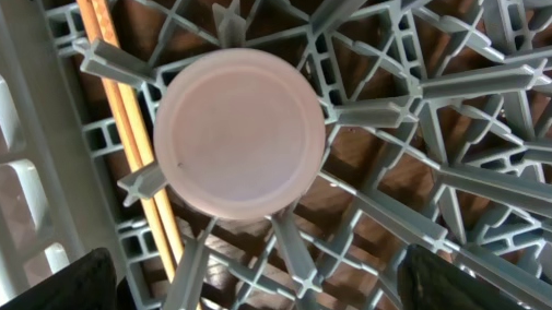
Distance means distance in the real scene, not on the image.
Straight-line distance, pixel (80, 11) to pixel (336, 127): 15.5 cm.
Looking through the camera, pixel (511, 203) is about 16.8 cm away.
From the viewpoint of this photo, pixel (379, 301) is 22.7 cm away.
